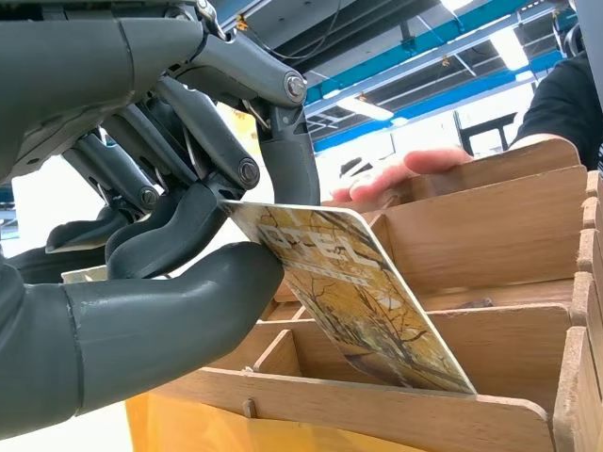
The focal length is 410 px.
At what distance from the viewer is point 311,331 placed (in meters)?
0.16

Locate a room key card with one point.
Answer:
(354, 296)

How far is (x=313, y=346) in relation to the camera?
164 mm

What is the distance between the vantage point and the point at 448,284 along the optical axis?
224 millimetres

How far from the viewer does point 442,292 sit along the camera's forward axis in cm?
22.6

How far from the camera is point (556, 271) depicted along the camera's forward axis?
0.20 meters

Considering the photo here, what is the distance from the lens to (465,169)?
225mm

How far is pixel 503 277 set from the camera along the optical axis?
8.21 inches

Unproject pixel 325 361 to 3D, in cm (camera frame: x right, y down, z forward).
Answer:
(0.9, 5.4, 16.3)

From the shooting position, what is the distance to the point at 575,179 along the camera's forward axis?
0.612ft
